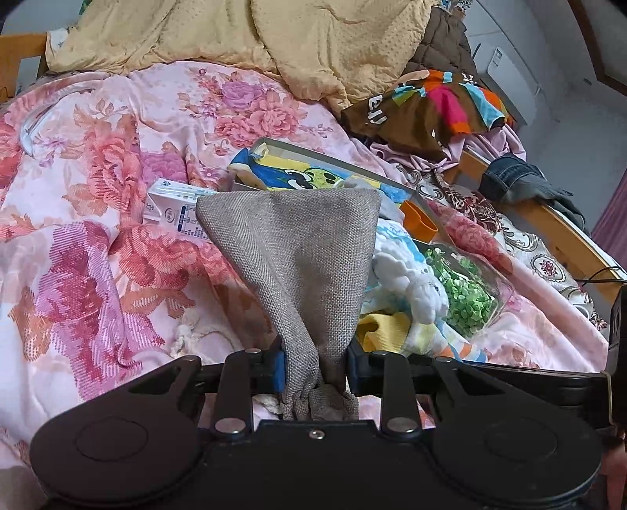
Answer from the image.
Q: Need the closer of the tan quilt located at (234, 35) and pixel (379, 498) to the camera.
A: Pixel (379, 498)
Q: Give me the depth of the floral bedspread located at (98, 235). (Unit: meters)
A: About 0.145m
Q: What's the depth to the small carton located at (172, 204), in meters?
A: About 0.240m
